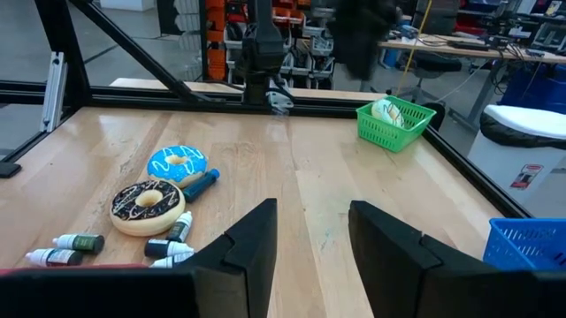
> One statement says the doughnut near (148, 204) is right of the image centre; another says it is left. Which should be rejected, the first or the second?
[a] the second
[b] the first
b
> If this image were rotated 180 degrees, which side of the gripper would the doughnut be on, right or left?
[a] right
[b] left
a
